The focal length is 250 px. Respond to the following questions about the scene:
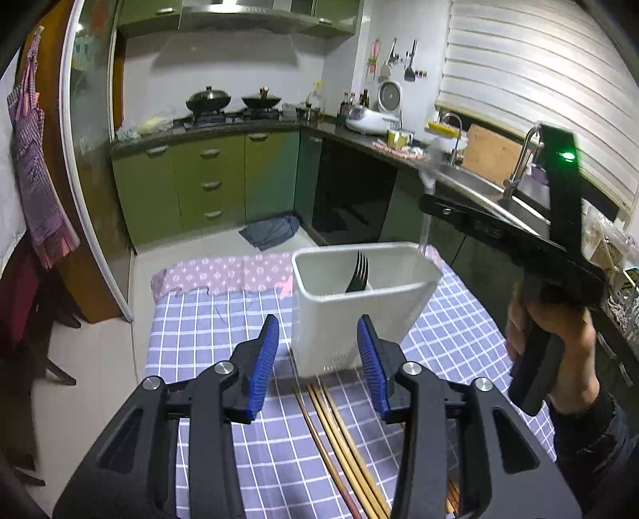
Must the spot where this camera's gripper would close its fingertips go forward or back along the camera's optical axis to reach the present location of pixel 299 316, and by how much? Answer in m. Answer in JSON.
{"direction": "forward", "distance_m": 0.083}

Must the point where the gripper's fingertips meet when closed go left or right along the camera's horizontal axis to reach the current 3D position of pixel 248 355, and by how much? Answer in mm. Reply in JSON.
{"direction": "left", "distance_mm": 26}

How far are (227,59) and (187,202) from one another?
1.208m

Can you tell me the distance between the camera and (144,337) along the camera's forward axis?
3.288 feet

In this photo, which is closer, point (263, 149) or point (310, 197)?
point (263, 149)

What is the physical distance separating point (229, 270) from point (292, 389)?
24.6 centimetres

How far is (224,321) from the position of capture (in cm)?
34.2

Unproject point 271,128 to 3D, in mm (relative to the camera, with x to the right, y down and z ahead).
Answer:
(-301, -878, 1439)

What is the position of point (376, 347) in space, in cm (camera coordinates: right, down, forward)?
(2.4, 3.5, 9.3)

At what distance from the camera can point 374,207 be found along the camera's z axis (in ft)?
3.931

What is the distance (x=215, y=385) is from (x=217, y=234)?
73.16 inches

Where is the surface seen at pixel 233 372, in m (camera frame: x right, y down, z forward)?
(-0.029, 0.038, 0.076)

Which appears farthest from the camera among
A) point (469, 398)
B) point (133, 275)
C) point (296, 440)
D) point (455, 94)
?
point (133, 275)

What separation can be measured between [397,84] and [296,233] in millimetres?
1344

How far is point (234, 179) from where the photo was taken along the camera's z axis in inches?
60.76

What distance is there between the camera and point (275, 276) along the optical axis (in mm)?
432

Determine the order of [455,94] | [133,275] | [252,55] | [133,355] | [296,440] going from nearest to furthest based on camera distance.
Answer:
[296,440], [133,355], [455,94], [133,275], [252,55]

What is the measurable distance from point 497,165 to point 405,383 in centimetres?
140.5

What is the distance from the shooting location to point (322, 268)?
24.5 centimetres

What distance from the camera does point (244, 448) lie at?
20.6 centimetres

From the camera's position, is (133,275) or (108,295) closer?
(108,295)

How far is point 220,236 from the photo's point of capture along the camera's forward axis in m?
1.740

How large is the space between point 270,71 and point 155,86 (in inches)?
37.64

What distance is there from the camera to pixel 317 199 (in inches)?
64.55

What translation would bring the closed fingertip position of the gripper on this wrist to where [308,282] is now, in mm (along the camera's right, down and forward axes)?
(-8, -14, 116)

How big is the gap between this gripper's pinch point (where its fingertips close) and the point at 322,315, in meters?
0.069

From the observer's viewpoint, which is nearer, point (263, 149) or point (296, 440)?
point (296, 440)
